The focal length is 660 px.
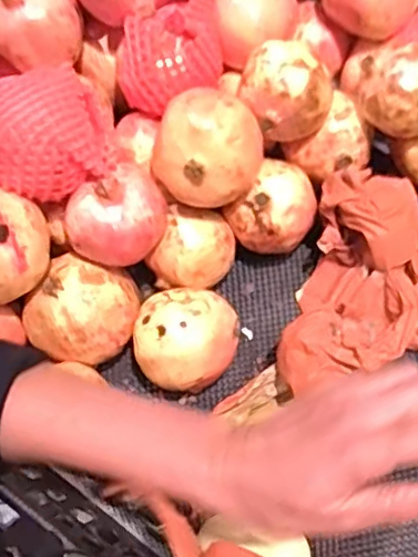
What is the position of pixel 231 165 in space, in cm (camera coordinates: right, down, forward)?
(1.8, -8.7, 50.9)

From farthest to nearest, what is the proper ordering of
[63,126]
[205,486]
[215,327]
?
1. [215,327]
2. [63,126]
3. [205,486]

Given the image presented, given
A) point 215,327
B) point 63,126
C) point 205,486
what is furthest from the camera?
point 215,327

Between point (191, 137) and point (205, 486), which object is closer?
point (205, 486)

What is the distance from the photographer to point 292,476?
12.78 inches

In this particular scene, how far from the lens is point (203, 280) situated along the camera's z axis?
572 mm

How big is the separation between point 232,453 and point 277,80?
0.991 ft

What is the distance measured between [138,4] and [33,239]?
20.7cm

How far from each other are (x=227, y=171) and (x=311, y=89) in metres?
0.095

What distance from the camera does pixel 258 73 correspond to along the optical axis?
0.522 meters

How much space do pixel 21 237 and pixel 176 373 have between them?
0.159 m

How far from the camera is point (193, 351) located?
53.4 cm

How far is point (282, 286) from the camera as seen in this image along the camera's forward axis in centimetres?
62.1

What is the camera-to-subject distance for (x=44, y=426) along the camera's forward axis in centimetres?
35.2

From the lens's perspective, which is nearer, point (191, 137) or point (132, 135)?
point (191, 137)

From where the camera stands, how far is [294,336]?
0.513 m

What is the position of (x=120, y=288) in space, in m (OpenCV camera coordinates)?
(-0.073, 0.009, 0.555)

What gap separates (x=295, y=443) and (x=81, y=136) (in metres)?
0.284

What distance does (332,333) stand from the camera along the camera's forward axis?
0.510m

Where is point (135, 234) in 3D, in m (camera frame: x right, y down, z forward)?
(-0.057, -0.035, 0.524)

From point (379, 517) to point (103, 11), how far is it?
0.442 metres

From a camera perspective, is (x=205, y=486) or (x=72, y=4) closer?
(x=205, y=486)

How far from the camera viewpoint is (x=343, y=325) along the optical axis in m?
0.515
